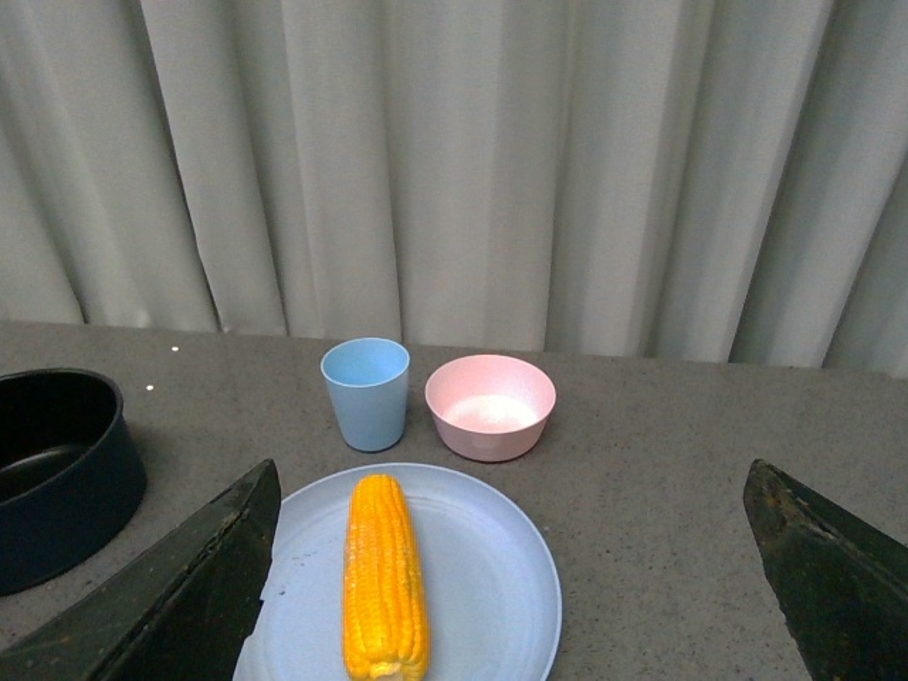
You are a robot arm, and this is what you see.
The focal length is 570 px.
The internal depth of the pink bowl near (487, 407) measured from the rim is 4.4 centimeters.
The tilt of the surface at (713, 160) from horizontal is 90 degrees.
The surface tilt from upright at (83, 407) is 2 degrees.
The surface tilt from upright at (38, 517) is 7 degrees.
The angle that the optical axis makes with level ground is 31 degrees.
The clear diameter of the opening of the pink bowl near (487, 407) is 11.0 centimeters.
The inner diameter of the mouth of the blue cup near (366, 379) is 7.1 centimeters.
